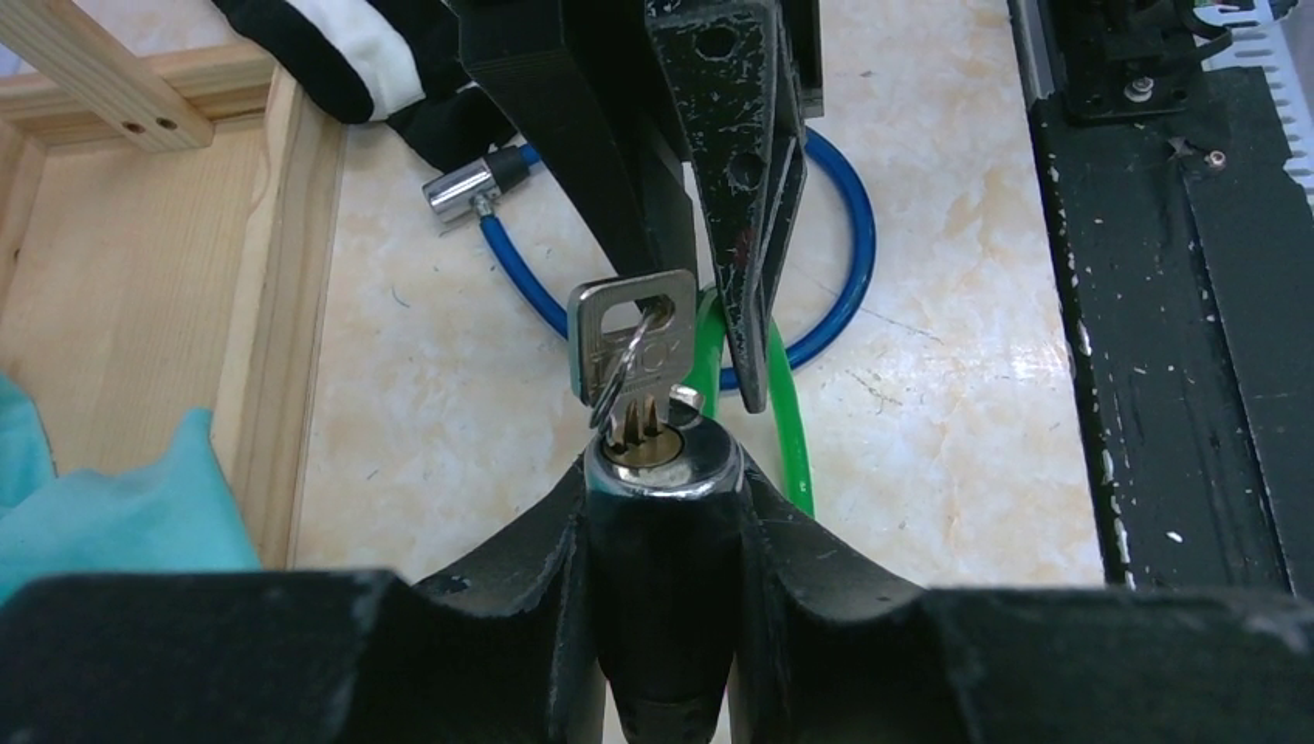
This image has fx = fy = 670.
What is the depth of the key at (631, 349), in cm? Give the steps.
Real span ≈ 2.7 cm
Edge pixels: (631, 278), (631, 447)
Span in pixels = 447 - 278 = 169 px
Depth = focal length × real span / span in pixels = 670 × 2.7 / 169 = 10.7 cm
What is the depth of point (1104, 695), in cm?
3.2
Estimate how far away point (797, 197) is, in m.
0.203
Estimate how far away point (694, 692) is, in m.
0.117
